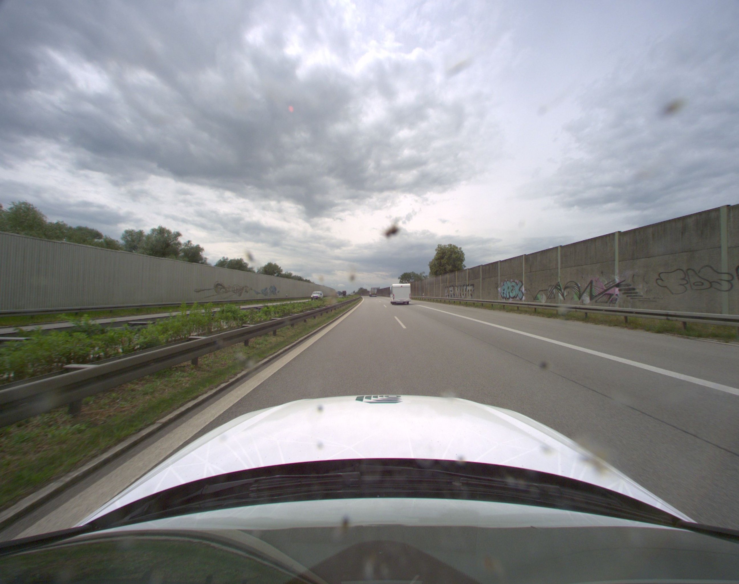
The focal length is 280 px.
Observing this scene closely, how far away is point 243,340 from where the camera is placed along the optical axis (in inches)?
244

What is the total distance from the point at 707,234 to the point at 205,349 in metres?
16.1

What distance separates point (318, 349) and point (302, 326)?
4229 millimetres

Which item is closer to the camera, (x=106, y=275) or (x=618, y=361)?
(x=618, y=361)

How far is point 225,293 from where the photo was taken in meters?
34.5

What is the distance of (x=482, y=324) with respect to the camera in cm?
1254

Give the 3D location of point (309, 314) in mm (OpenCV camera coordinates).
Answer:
(-2951, 1057, 12472)

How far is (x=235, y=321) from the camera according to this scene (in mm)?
7895

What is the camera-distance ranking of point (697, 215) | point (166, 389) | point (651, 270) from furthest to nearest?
point (651, 270)
point (697, 215)
point (166, 389)

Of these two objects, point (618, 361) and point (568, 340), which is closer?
point (618, 361)

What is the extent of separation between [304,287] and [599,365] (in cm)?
7123

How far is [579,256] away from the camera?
52.5ft

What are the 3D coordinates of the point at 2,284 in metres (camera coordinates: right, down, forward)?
(-19.05, -0.31, 14.16)

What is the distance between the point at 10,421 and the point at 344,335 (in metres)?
8.02

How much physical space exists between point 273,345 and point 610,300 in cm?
1598

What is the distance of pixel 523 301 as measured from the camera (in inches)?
854

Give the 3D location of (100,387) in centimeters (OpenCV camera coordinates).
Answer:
(-297, 104, 299)

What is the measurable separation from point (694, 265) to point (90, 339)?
1739 cm

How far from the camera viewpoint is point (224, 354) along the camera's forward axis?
617 centimetres

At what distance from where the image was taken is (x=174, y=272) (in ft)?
85.3

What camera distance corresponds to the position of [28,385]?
2.34 metres

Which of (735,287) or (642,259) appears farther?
(642,259)

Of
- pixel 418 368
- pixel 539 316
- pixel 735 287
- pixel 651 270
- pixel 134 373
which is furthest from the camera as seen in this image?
pixel 539 316
